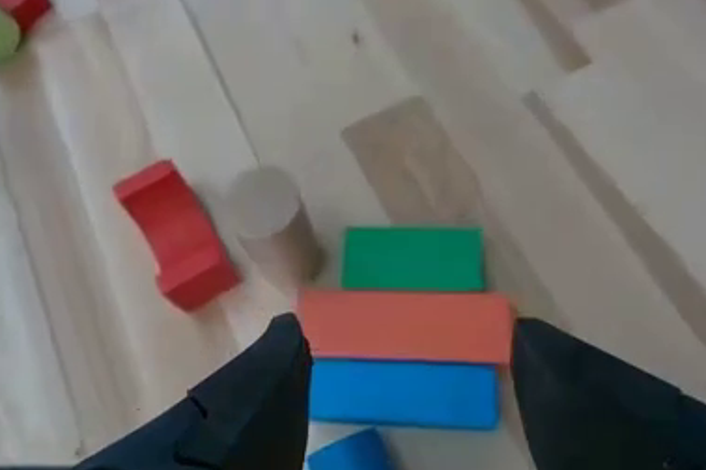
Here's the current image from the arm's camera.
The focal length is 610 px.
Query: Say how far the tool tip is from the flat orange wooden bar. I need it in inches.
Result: 5.7 inches
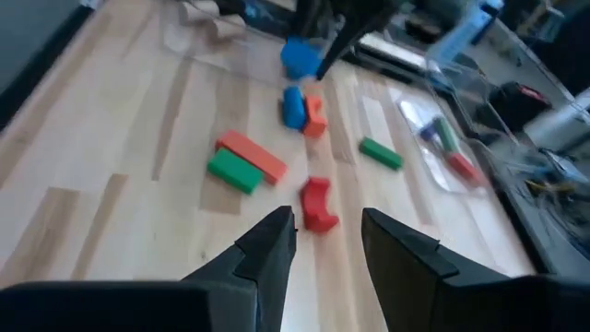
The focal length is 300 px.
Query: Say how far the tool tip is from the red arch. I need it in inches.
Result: 10.1 inches
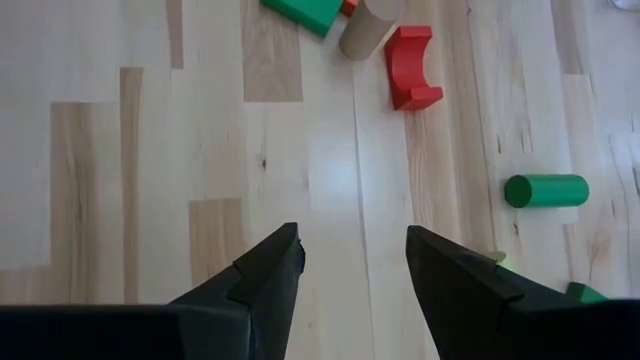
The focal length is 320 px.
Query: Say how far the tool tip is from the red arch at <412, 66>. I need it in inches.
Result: 8.3 inches
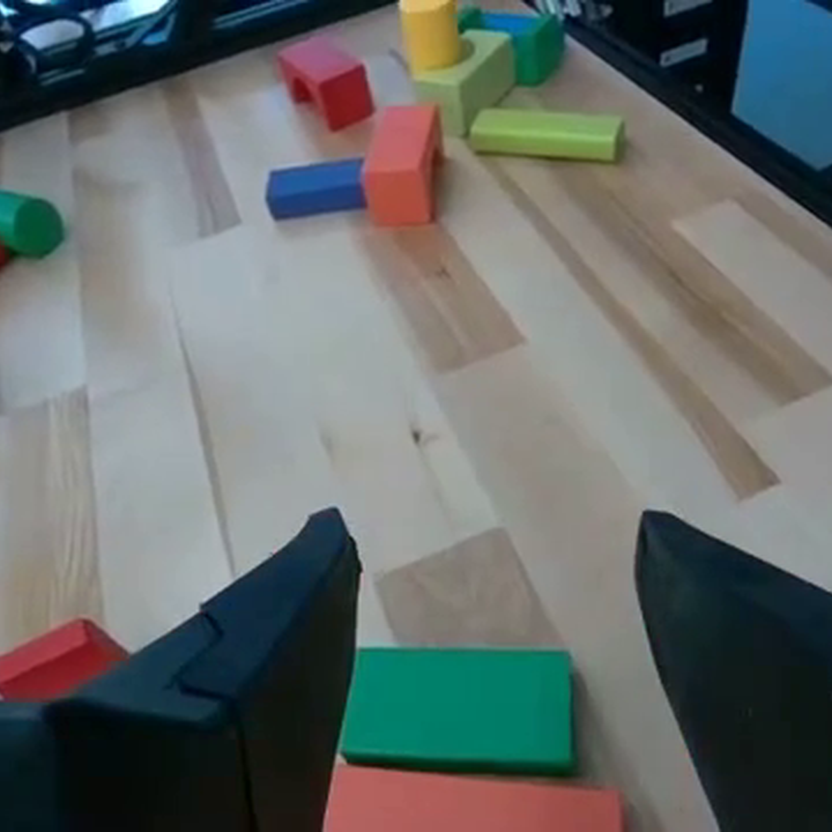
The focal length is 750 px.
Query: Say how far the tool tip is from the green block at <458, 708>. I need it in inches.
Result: 4.0 inches
